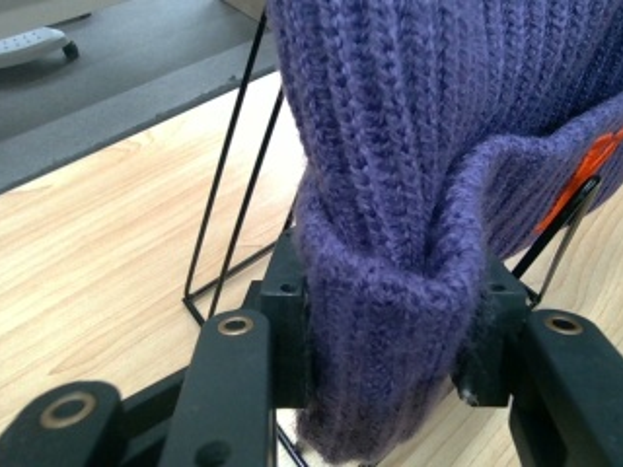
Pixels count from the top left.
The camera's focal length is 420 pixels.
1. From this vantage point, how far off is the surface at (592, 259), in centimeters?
30.7 cm.
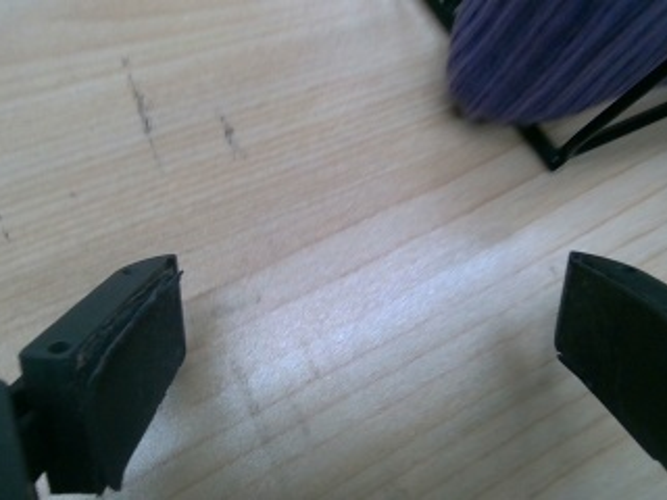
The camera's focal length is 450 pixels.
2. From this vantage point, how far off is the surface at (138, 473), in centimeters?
9.8 cm.
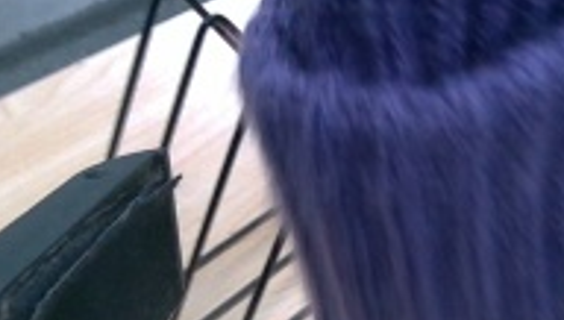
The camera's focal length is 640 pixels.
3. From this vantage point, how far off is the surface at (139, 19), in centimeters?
146.6 cm.
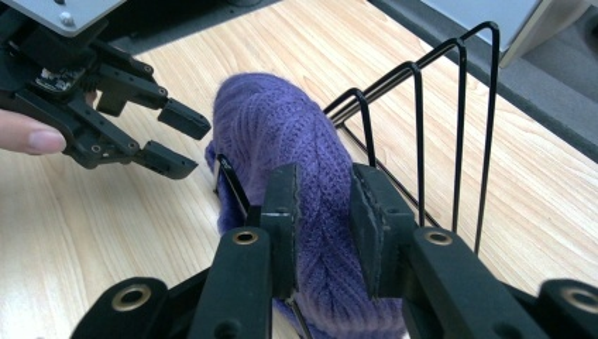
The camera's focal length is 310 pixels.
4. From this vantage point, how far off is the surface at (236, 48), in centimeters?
41.7 cm.
